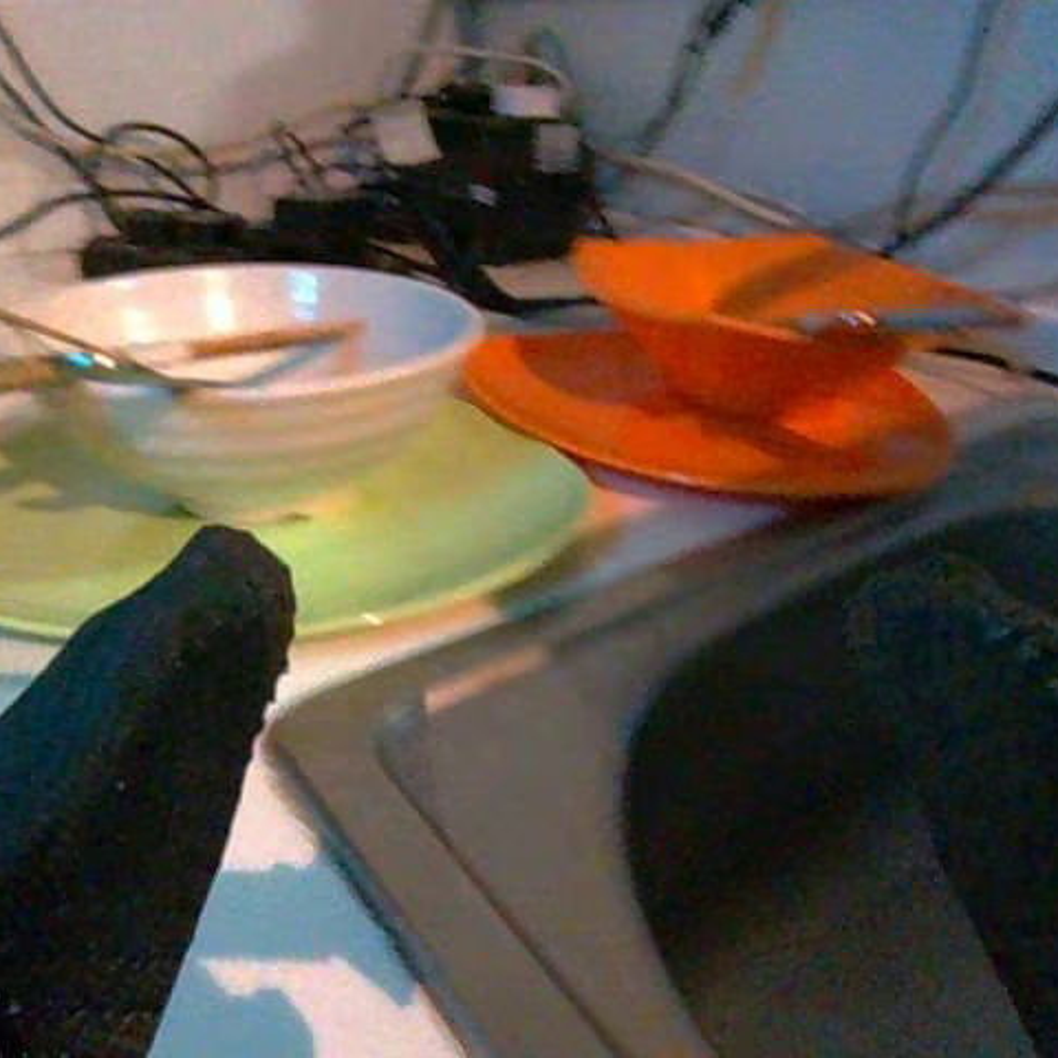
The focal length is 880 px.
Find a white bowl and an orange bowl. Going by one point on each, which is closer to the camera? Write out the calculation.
White bowl: at (247, 452), depth ~ 26.7 cm
Orange bowl: at (728, 353), depth ~ 37.0 cm
Depths: 26.7 < 37.0
Answer: white bowl
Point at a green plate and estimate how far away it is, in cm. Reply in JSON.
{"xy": [23, 541], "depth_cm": 28.0}
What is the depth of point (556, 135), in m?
0.685
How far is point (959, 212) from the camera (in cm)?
48.5
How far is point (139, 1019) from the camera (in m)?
0.069
